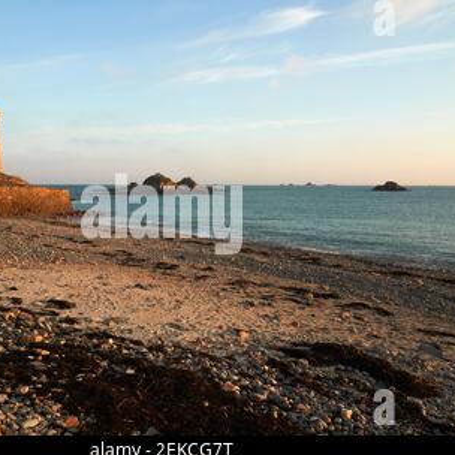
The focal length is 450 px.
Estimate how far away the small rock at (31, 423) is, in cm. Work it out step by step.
Endpoints: (22, 425), (40, 421)
True size ~ 28.8 cm
Size in the image = sqrt((40 - 22)**2 + (425 - 421)**2) = 18 px
Depth = focal length * true size / size in the image = 450 * 28.8 / 18 = 720.0 cm
